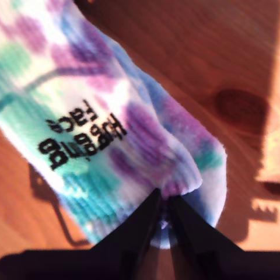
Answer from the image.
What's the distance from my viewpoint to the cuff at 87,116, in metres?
0.123 metres
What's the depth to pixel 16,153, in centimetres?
17.4 centimetres
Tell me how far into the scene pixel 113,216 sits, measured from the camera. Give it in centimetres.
12.1 centimetres
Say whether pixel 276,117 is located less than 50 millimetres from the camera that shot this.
no
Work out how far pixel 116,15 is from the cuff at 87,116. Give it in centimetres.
6.1 centimetres
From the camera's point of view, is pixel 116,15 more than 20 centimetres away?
no
